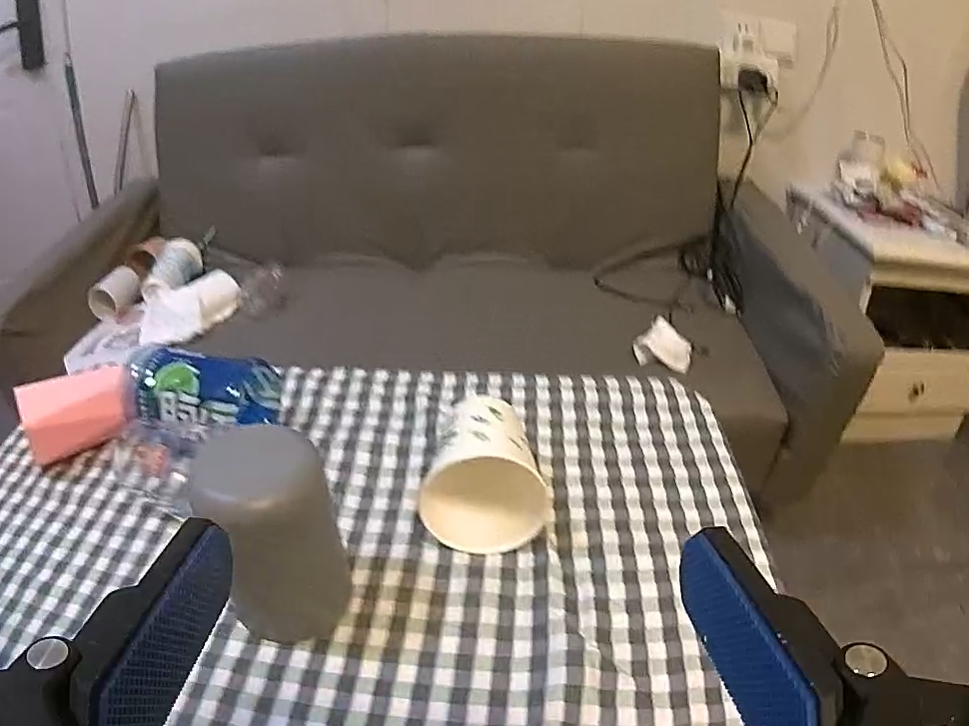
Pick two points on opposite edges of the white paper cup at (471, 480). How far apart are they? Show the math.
True size ≈ 6.8 cm
Edge pixels: (418, 503), (532, 456)
Size in pixels = sqrt((532 - 418)^2 + (503 - 456)^2) = 123 px
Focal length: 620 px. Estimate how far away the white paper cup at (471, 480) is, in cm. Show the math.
Depth = focal length * true size / size in pixels = 620 * 6.8 / 123 = 34.3 cm
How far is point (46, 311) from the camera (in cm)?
87.8
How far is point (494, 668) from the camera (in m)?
0.275
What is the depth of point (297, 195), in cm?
114.0
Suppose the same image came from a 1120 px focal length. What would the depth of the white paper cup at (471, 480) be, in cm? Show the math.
Depth = focal length * true size / size in pixels = 1120 * 6.8 / 123 = 61.9 cm
